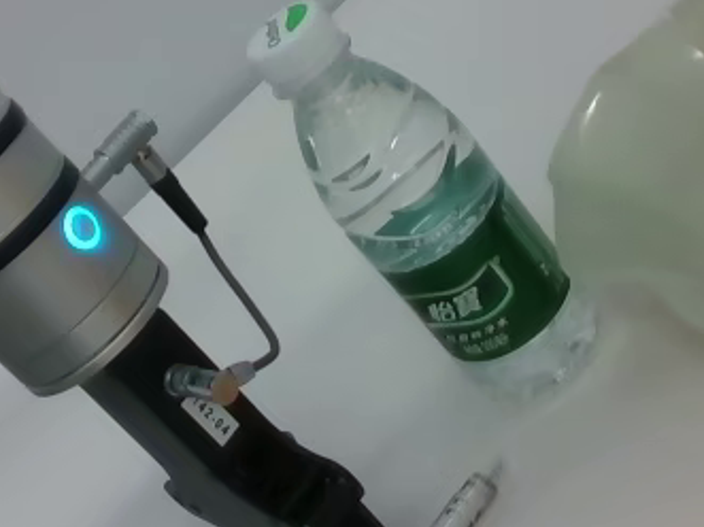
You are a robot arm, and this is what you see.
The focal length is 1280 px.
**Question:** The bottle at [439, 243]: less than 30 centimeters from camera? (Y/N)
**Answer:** N

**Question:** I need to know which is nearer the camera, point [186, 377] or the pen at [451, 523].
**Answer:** point [186, 377]

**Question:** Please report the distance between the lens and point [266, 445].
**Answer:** roughly 41.2 centimeters

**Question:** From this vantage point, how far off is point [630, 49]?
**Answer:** roughly 53.4 centimeters

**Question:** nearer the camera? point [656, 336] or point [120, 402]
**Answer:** point [120, 402]

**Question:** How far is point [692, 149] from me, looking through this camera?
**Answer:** roughly 51.8 centimeters

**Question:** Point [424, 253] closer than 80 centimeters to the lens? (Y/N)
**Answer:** Y

